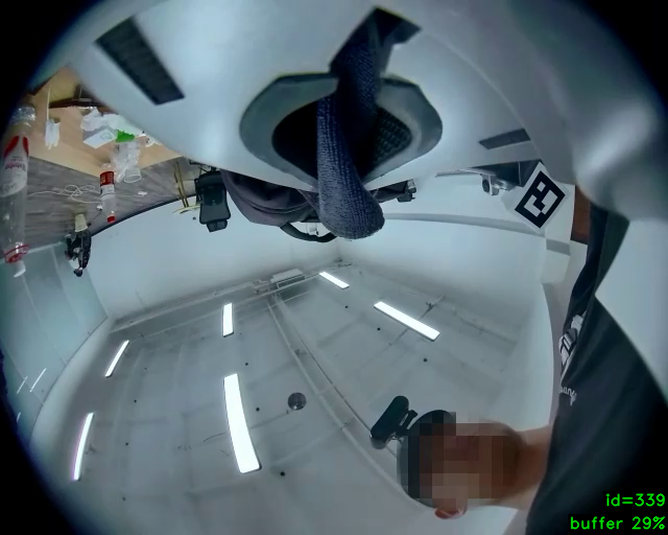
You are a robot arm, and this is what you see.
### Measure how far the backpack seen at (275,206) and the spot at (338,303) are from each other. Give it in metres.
3.93

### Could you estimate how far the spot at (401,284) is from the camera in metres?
4.01

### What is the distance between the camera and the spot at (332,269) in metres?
5.50

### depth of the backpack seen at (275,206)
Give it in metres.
0.17

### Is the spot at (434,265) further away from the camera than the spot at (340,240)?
no

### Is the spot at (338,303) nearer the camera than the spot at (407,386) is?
no

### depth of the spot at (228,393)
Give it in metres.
1.34

